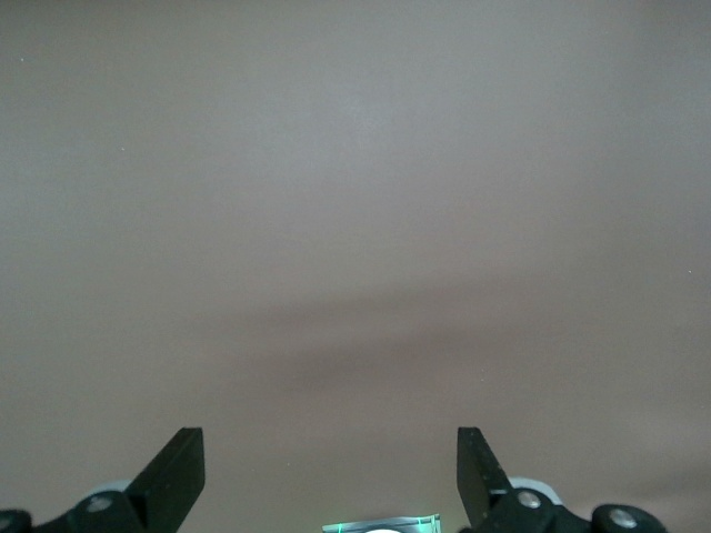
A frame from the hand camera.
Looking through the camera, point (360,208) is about 62 cm away.
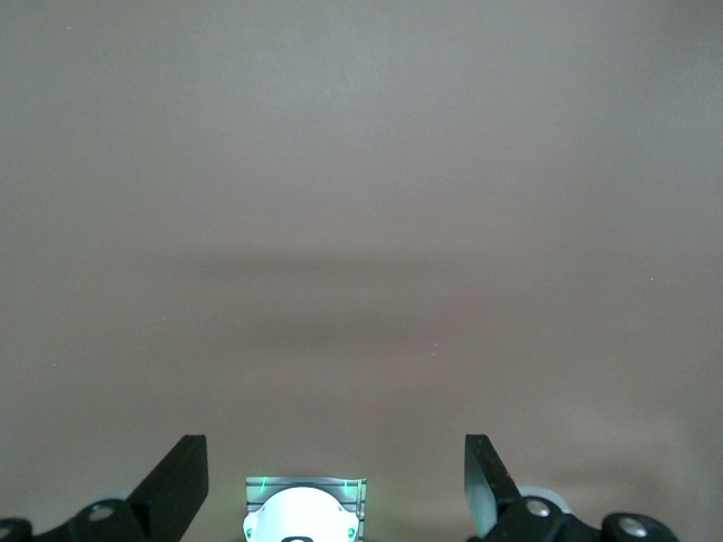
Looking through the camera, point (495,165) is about 59 cm away.
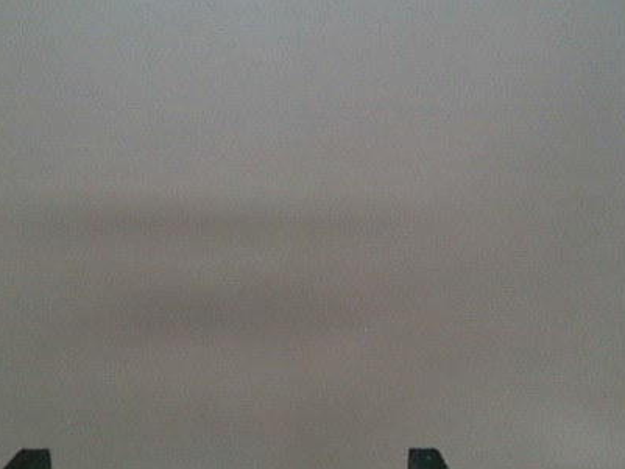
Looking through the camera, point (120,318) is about 63 cm away.
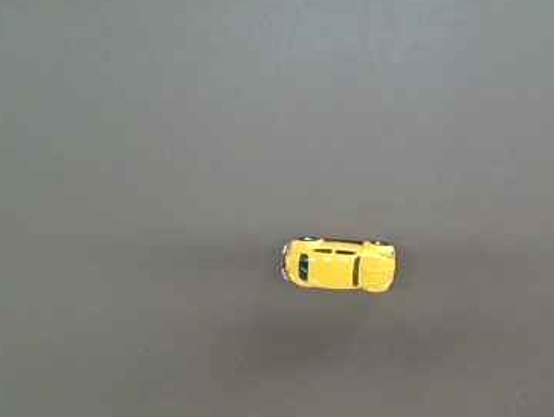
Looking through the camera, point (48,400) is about 65 cm away.
